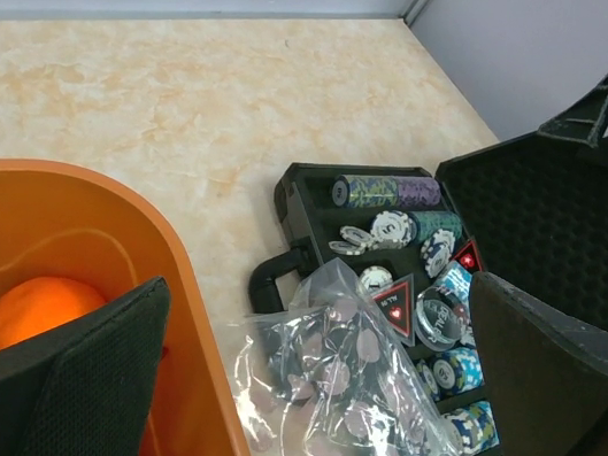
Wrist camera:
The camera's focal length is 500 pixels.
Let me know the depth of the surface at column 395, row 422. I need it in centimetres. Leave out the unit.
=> 37.4
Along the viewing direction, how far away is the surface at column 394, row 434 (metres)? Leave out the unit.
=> 0.372
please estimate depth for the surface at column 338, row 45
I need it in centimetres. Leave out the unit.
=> 78.7
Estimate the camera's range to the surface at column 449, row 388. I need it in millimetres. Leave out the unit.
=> 454
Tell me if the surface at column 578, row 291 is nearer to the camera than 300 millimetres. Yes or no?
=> No
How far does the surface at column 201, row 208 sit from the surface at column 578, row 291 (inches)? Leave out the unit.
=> 16.3
